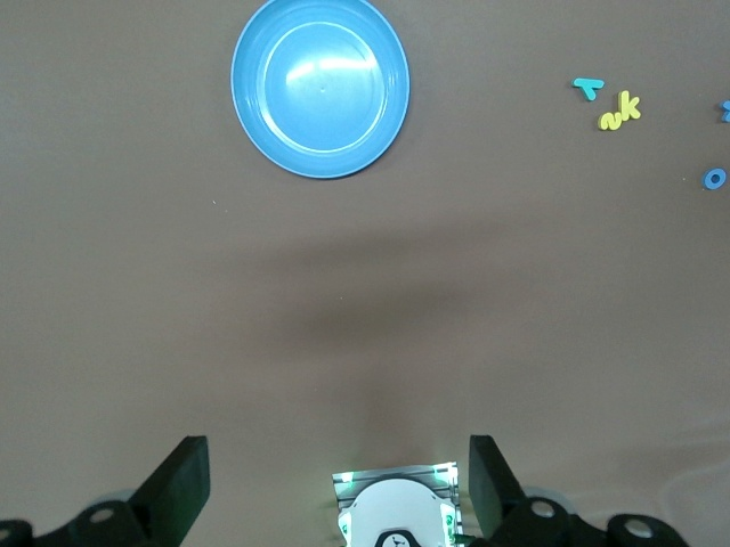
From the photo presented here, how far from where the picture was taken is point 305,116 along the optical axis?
1.677 ft

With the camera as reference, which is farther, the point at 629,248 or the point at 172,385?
the point at 172,385

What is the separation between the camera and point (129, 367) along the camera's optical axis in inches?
24.35

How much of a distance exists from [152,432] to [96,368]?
124mm

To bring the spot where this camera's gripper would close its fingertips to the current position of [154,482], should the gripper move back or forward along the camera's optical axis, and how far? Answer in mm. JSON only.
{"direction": "back", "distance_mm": 46}

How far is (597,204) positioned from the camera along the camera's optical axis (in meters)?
0.553

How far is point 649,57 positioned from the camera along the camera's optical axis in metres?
0.501

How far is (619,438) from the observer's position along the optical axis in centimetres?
66.3

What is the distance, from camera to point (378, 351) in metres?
0.614

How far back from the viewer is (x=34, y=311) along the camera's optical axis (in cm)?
59.1

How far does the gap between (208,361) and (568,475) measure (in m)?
0.574

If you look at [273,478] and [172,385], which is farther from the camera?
[273,478]

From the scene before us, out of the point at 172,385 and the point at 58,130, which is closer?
the point at 58,130

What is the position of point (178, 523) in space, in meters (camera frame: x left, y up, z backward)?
(0.055, -0.071, -0.126)

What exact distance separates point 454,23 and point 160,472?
1.712 feet

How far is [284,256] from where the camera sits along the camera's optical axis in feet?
1.871

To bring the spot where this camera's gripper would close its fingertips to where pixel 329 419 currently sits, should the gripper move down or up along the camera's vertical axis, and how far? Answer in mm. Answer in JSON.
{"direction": "down", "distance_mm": 145}

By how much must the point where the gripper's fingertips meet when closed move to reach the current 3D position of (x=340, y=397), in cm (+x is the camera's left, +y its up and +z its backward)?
(3.0, -10.8, -47.1)

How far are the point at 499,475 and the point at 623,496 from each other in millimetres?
747

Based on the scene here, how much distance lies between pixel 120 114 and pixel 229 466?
51.3cm

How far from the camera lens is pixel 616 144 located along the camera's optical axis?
531 millimetres

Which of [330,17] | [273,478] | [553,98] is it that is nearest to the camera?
[330,17]

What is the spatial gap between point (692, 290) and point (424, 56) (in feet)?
1.537

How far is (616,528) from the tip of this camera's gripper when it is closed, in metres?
0.094

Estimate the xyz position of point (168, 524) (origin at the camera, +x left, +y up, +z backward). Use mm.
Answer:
(55, -67, -120)

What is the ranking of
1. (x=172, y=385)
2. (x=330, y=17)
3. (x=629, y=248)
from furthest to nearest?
(x=172, y=385)
(x=629, y=248)
(x=330, y=17)

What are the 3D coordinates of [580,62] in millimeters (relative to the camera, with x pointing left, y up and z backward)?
(-242, 249, -502)
